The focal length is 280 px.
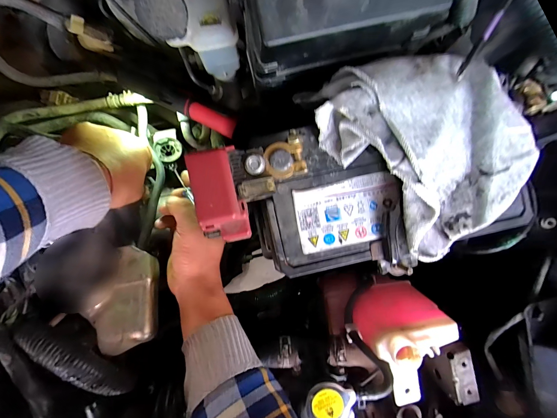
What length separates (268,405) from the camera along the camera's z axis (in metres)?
0.250

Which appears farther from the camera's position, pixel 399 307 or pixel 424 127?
pixel 399 307

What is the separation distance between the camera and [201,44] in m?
0.263

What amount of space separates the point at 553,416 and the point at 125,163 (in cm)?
56.2

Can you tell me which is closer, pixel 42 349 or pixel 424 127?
pixel 424 127

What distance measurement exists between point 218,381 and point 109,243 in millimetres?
211

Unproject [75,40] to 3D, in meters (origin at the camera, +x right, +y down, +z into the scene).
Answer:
(-0.282, -0.234, 0.382)

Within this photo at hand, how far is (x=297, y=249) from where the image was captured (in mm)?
237

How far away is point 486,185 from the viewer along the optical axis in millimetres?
216

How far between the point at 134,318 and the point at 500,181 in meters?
0.367

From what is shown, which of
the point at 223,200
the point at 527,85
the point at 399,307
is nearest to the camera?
the point at 223,200

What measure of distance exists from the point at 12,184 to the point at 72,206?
0.044 meters

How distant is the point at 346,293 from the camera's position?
1.332 feet

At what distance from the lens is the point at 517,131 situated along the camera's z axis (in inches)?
8.11

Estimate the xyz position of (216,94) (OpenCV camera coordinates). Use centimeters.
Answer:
(-7.4, -13.6, 32.7)

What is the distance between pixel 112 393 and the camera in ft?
0.921

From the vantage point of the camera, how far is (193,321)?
294mm

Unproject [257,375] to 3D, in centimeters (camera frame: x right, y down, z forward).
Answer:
(-2.0, 16.1, 26.7)

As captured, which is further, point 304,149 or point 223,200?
point 304,149

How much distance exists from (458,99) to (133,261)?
1.175 ft

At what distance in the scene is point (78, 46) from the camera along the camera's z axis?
384 mm

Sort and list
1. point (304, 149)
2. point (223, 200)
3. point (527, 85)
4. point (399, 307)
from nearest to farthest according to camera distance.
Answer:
point (223, 200) < point (304, 149) < point (527, 85) < point (399, 307)

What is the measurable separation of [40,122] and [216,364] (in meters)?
0.356
